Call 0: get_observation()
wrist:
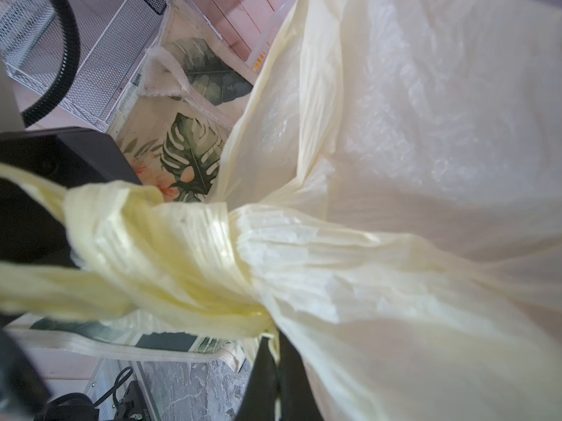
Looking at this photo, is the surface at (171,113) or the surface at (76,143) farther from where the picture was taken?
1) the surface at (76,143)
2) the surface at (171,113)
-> 2
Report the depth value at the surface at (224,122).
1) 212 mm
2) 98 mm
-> 1
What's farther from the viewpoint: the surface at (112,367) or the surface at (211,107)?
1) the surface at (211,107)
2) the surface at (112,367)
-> 2
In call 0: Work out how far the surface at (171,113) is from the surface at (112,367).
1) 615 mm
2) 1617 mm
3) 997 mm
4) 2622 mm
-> 1
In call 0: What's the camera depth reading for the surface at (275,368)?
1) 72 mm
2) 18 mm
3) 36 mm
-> 1
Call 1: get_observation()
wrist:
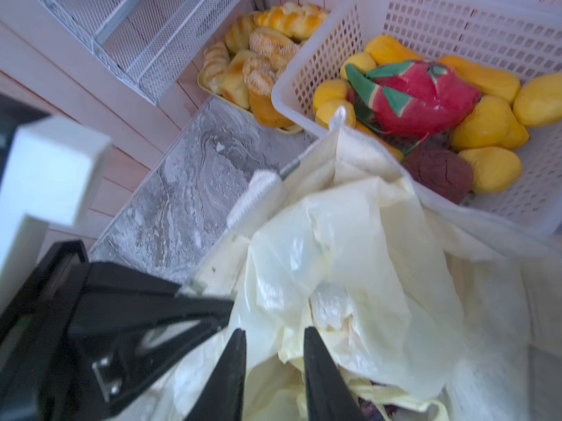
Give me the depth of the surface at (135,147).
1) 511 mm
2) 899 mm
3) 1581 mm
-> 1
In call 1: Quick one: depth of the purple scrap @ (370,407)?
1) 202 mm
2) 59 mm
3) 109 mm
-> 1
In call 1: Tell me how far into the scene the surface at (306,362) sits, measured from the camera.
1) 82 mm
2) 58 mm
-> 1
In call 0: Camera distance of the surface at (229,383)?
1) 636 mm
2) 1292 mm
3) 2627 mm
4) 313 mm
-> 4
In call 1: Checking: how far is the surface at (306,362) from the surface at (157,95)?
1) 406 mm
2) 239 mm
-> 1
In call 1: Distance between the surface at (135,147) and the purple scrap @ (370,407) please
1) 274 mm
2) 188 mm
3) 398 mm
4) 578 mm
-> 4
